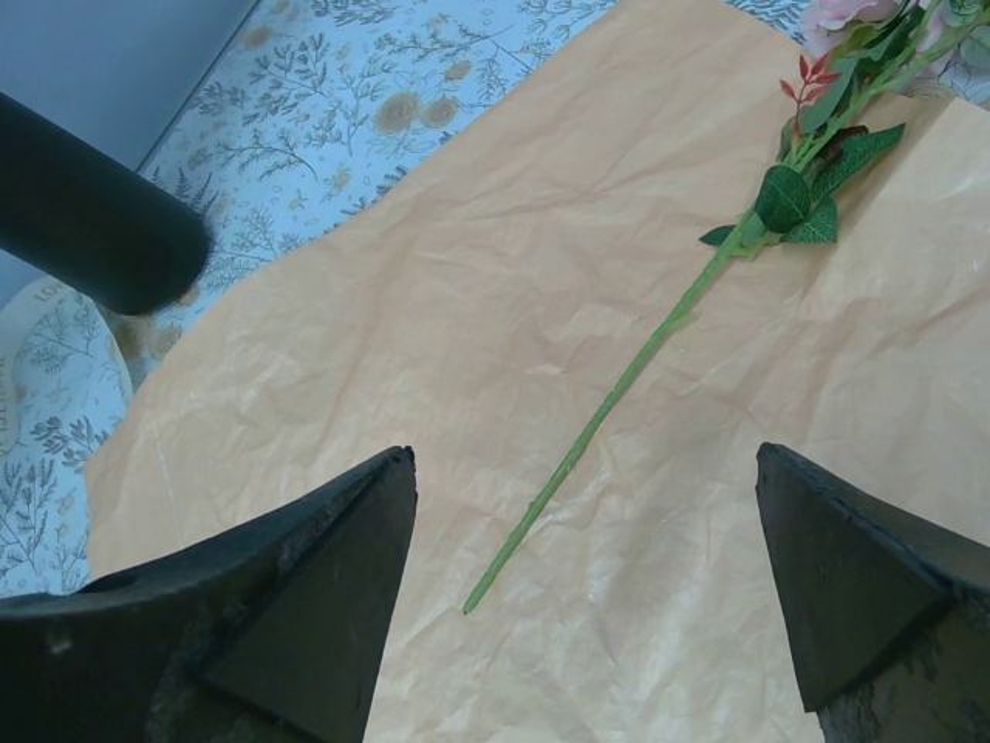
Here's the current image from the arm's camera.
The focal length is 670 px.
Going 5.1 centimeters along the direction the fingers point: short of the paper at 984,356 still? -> Yes.
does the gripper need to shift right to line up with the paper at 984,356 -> Yes.
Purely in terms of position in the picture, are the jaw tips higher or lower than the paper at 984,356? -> Lower.
